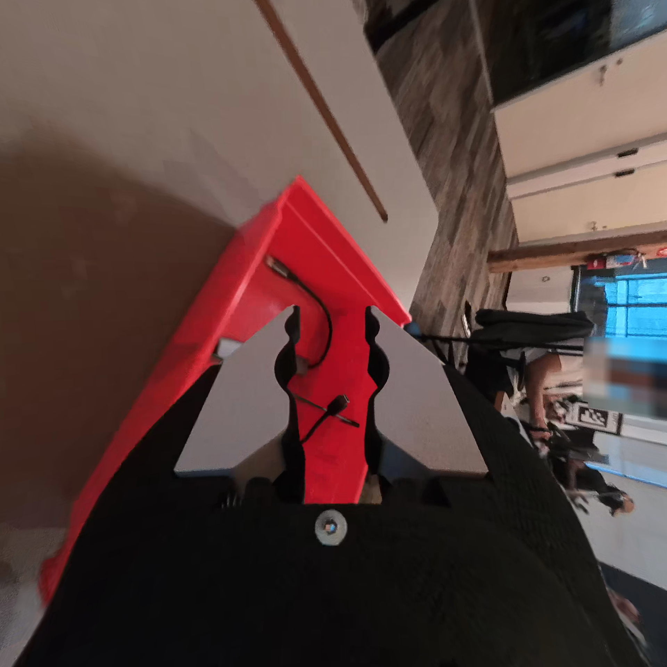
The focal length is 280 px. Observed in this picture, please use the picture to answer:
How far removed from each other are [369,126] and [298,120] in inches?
6.06

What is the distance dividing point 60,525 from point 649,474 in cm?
716.0

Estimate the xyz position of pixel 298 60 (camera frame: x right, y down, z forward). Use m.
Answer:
(-0.041, -0.318, 0.327)

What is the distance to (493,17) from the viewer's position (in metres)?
2.572

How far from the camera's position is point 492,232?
3.405 metres

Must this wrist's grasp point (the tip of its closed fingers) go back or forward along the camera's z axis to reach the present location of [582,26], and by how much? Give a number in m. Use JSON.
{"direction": "forward", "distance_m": 2.270}

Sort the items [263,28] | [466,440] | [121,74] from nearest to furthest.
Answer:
[466,440] → [121,74] → [263,28]

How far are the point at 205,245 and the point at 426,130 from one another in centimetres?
241.1

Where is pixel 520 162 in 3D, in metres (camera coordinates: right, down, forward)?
(2.339, -2.135, 3.493)

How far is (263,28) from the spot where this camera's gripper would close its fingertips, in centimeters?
34.2

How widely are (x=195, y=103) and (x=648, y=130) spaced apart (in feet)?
14.907

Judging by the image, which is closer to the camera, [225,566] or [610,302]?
[225,566]

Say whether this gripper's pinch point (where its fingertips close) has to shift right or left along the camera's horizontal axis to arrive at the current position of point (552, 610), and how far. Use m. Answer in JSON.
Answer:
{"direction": "right", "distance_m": 0.032}

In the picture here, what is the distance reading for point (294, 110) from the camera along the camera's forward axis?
32.6cm

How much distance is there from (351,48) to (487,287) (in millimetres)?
3509

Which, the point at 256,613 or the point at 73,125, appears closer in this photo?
the point at 256,613

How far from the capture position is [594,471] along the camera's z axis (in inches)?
124.41

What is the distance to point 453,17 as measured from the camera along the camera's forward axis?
2286 millimetres

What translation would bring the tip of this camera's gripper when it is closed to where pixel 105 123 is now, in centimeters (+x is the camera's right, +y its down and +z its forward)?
(-16.7, -14.0, 5.2)

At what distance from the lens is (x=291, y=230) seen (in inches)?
10.37

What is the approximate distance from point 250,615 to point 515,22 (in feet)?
13.653

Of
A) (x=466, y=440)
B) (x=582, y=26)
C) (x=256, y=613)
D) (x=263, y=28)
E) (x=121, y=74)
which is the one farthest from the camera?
(x=582, y=26)

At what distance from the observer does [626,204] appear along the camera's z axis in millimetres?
3420

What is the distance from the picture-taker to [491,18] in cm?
258.4

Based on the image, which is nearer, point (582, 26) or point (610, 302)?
point (582, 26)

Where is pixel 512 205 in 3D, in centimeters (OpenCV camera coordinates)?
(254.4, -181.4, 397.6)

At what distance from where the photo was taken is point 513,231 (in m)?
4.202
